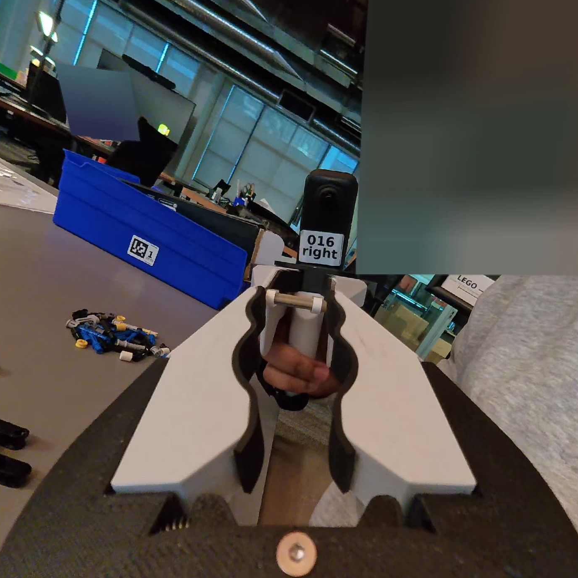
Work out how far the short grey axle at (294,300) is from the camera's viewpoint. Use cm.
15.5 cm.
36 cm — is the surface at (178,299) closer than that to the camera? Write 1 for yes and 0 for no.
0
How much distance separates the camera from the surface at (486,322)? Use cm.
28.7 cm.
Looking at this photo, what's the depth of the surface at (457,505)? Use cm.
5.5 cm.
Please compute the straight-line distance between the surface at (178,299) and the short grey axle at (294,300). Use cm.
35.9 cm.
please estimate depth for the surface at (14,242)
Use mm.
389 mm.
